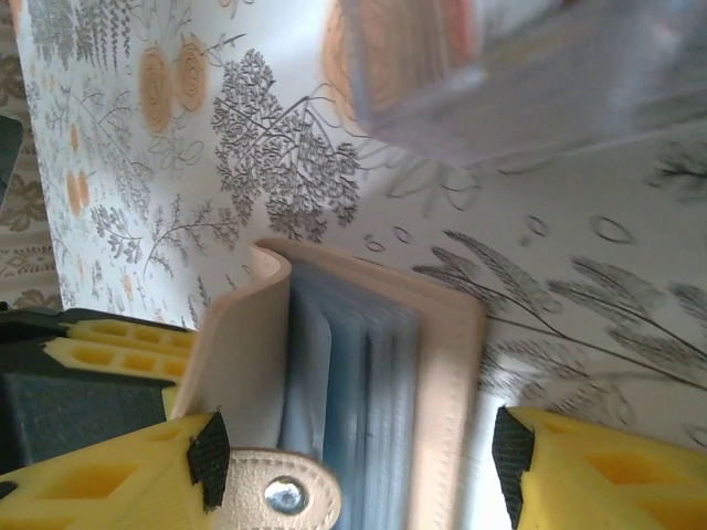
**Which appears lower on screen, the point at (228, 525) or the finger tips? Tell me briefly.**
The point at (228, 525) is lower in the picture.

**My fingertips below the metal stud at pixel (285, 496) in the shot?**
No.

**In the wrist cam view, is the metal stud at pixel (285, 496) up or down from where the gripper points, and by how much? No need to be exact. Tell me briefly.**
Roughly 18 mm down.

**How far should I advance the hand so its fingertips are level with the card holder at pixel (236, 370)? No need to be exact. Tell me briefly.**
It's 12 mm.

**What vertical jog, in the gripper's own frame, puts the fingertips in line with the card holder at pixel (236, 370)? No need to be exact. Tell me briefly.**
6 mm up relative to the gripper axis.

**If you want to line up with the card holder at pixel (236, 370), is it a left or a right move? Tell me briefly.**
Left, judging by the image.

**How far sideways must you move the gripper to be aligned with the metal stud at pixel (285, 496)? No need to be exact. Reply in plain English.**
18 mm to the left to line up with the metal stud at pixel (285, 496).

